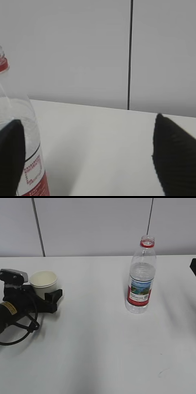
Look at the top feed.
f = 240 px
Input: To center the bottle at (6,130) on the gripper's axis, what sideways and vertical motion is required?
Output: Left: 0.035 m and up: 0.012 m
